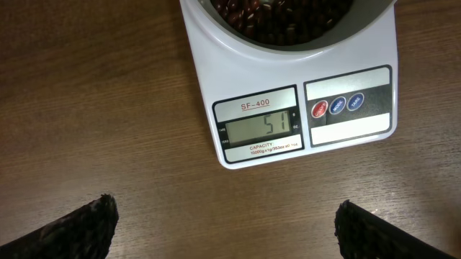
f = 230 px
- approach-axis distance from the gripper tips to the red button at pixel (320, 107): 4.2 inches
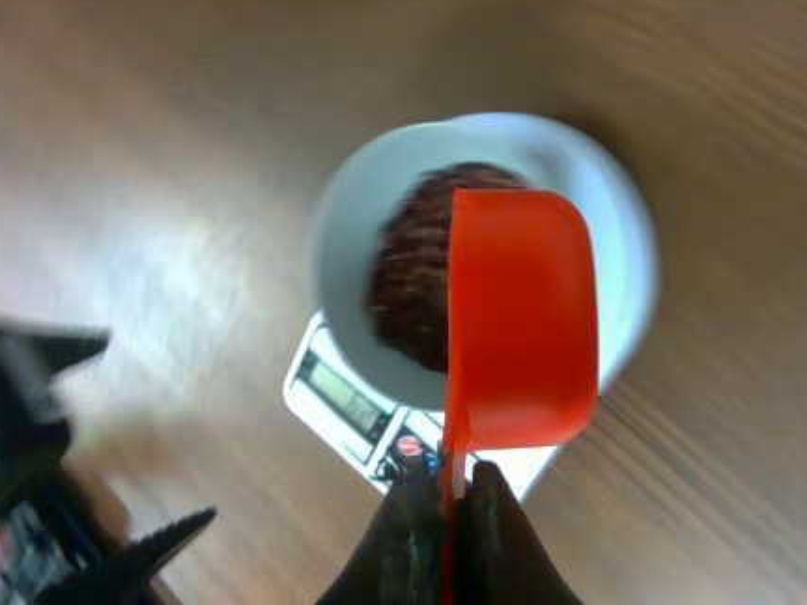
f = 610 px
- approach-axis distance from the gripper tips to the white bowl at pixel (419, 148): 7.7 inches
